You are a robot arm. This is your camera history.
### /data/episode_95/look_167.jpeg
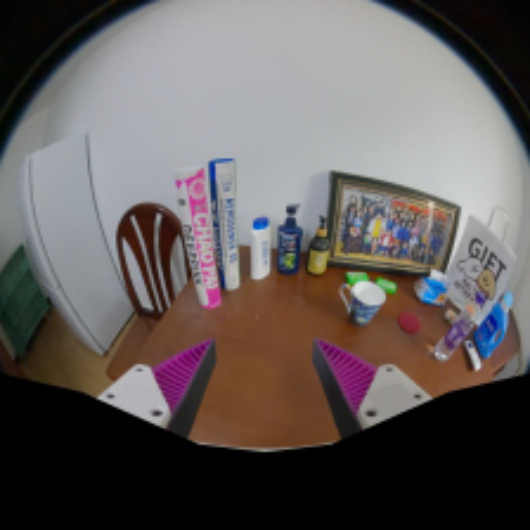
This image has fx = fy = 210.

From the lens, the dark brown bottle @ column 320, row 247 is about 650 mm away.
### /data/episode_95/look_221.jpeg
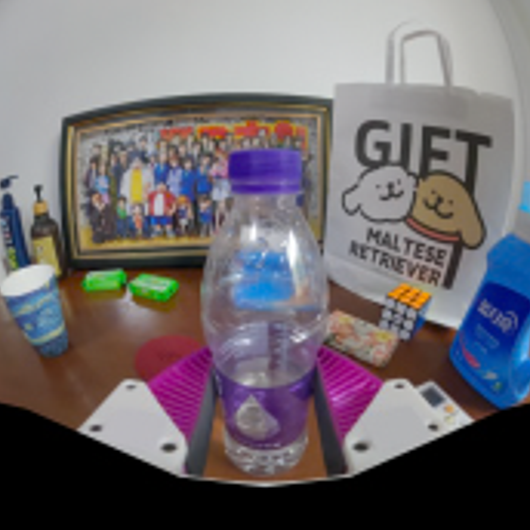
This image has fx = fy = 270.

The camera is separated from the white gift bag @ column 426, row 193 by 309 mm.
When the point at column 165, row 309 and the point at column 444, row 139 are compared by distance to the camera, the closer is the point at column 444, row 139.
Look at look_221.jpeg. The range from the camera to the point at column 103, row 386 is 243 mm.
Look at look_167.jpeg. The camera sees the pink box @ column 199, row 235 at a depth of 448 mm.
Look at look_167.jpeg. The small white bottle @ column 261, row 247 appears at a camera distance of 630 mm.
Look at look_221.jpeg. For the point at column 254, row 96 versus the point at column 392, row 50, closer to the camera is the point at column 392, row 50.
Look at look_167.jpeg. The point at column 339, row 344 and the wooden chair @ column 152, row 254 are 823 mm apart.
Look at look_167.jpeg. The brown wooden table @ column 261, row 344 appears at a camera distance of 484 mm.
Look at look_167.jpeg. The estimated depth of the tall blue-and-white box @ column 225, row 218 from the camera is 505 mm.
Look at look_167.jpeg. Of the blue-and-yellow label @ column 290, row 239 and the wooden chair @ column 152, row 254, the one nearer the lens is the blue-and-yellow label.
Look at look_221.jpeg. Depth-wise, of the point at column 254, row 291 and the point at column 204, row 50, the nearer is the point at column 254, row 291.
